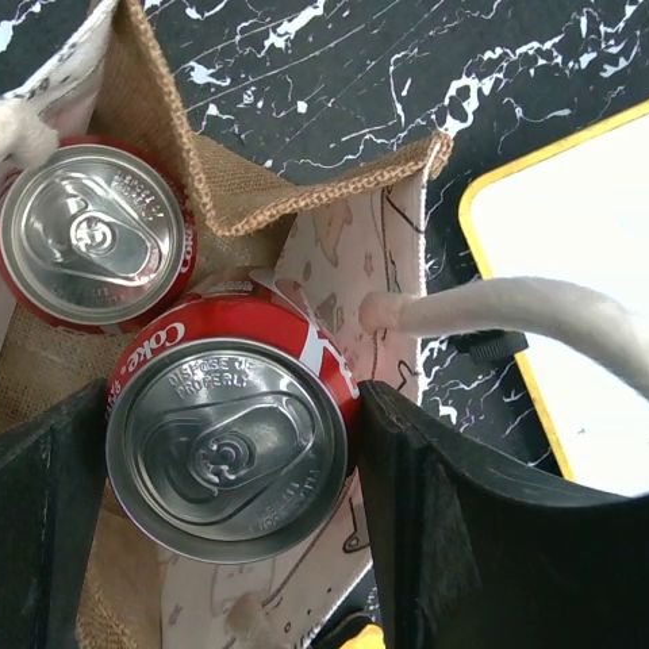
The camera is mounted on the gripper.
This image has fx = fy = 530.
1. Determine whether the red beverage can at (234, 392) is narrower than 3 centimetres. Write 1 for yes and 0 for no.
0
